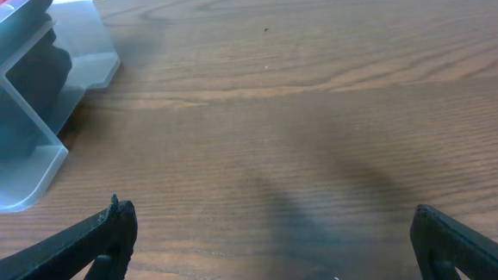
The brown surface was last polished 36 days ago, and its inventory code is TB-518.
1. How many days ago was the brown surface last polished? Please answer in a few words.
36 days ago
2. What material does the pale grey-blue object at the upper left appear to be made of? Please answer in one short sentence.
It appears to be made of plastic.
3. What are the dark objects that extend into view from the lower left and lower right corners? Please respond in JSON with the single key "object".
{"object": "gripper fingers"}
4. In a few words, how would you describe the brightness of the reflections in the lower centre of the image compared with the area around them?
Darker and bluish
5. How far is the container near (43,99) beyond where the jaws currently end, along the gripper axis in inches? No need to be exact. Reply in plain English.
Along the tool axis, the container near (43,99) sits beyond the tool tip by 8 inches.
6. The gripper must shift which way to line up with the container near (43,99), left or right? Reply in plain English.
With respect to the fingers, the container near (43,99) is located on the left.
